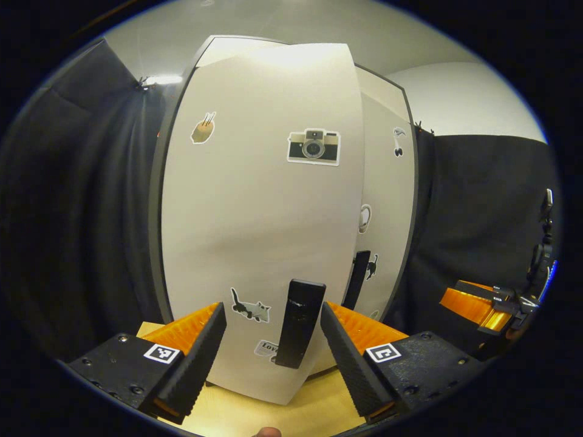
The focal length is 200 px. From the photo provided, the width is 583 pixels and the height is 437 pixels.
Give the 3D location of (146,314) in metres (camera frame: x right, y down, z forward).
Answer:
(-0.766, 0.594, 0.709)

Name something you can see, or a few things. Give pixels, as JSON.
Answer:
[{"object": "floor", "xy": [303, 413]}]

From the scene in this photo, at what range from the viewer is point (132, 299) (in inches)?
24.54

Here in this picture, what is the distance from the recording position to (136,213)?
65.0 cm

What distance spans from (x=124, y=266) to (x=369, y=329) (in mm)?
967

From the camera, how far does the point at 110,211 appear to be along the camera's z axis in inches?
21.06

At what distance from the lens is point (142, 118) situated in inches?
22.66

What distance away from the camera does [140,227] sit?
0.663 meters

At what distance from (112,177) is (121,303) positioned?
25.18 inches

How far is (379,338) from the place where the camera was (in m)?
0.074

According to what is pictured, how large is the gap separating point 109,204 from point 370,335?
90.3 centimetres

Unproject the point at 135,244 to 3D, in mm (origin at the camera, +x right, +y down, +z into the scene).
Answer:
(-689, 131, 656)

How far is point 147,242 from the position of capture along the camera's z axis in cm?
67.8

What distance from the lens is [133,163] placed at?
611mm
